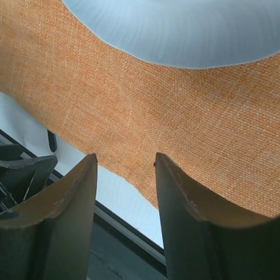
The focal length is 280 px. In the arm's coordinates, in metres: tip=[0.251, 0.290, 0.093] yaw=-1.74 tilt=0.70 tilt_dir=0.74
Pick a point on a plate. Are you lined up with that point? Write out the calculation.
Plate: pixel (185, 0)
Where the gripper would land if lowered vertically: (180, 113)
Error right in the picture ≈ 0.006 m
Error up in the picture ≈ 0.075 m
Picture right, in the arm's axes = (cos(yaw), sin(yaw)) = (cos(-1.74), sin(-1.74)) = (-0.168, -0.986)
Picture up, in the arm's axes = (-sin(yaw), cos(yaw)) = (0.986, -0.168)
Move = error right · picture right + error up · picture up = 0.006 · (-0.168, -0.986) + 0.075 · (0.986, -0.168) = (0.073, -0.019) m
Goal = tip + move = (0.251, 0.290) + (0.073, -0.019) = (0.324, 0.271) m
Distance to move = √(0.073² + (-0.019)²) = 0.075 m
Lined up (within 0.02 m)? 0.075 ≥ 0.02, so no
